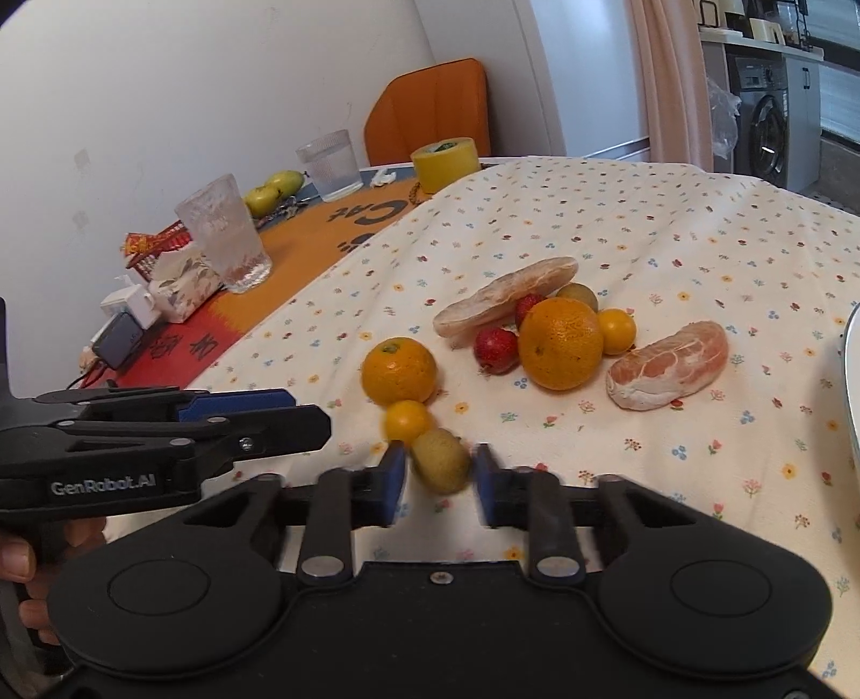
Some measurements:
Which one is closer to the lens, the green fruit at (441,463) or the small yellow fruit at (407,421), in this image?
the green fruit

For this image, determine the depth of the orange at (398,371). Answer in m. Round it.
0.20 m

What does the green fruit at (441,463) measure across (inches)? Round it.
1 in

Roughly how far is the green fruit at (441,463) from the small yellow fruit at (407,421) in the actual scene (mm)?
31 mm

